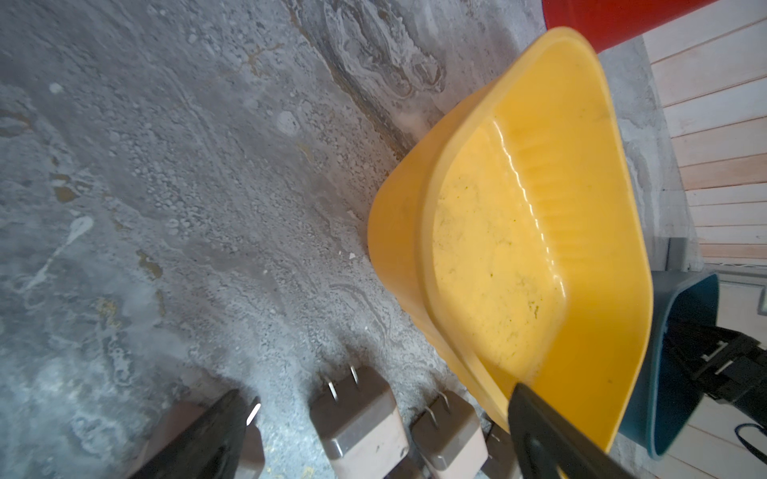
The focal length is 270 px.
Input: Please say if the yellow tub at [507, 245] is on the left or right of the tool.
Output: The answer is right.
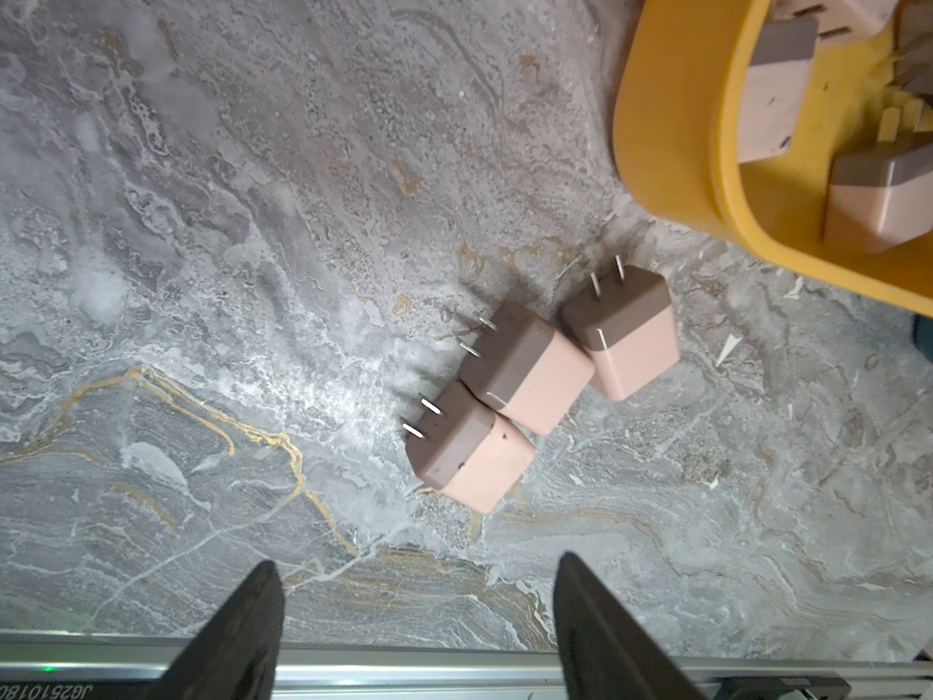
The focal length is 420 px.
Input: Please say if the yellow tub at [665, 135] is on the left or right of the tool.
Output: The answer is right.
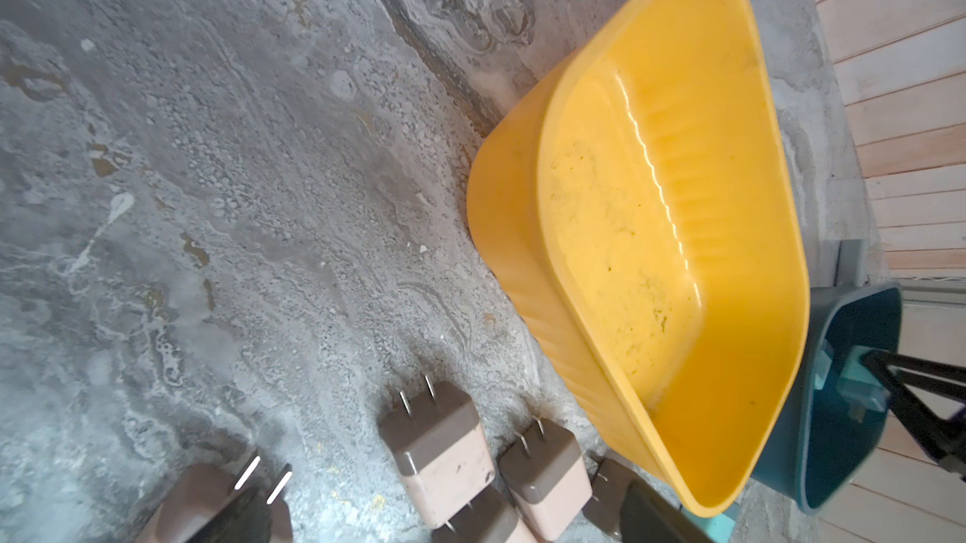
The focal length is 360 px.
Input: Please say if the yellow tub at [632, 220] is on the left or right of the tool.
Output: The answer is right.
